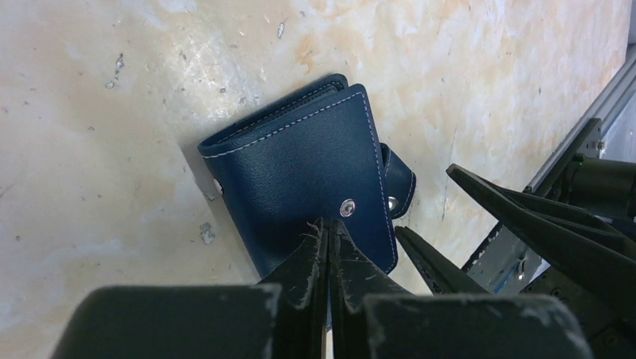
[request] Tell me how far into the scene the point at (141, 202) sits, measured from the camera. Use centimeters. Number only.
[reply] 11.9
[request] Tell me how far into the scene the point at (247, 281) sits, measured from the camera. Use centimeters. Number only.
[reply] 15.2
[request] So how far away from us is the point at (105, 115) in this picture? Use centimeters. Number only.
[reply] 10.8
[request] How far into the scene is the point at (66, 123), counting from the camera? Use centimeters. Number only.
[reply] 10.2
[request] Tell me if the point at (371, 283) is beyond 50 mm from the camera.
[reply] yep
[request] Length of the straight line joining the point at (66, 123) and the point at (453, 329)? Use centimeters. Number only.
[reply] 11.6
